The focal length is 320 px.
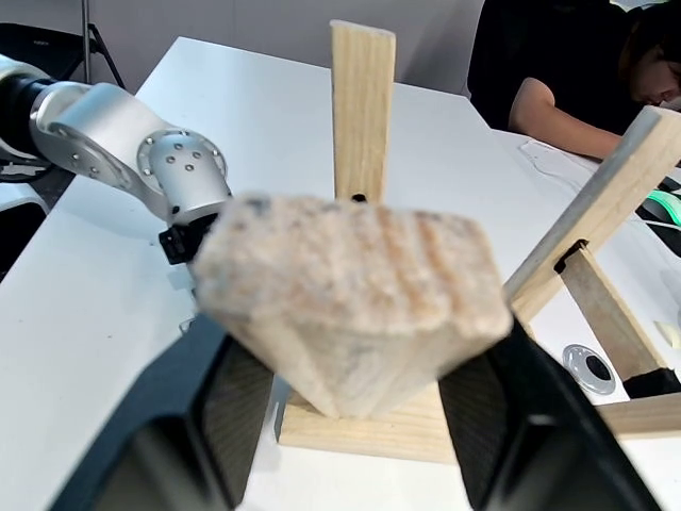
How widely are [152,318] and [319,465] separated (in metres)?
0.17

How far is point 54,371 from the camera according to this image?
0.23 metres

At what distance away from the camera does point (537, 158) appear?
0.65 meters

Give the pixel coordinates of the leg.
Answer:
(351, 287)

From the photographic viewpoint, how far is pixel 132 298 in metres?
0.27

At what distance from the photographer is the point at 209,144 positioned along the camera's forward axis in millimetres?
237

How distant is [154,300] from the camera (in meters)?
0.28

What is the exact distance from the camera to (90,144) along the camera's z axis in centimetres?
21.0

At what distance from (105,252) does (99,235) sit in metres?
0.02

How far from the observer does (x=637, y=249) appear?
0.49 metres

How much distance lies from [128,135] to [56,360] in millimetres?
169

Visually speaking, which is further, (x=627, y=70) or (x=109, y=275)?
(x=627, y=70)

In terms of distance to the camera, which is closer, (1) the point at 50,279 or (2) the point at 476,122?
(1) the point at 50,279

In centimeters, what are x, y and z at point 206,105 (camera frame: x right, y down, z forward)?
(-21.1, -25.4, 49.7)

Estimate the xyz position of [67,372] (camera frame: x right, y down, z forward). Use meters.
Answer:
(-0.198, 0.072, 0.230)

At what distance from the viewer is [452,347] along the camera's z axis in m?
0.06

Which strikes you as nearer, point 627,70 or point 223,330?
point 223,330

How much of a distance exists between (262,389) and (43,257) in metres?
0.32
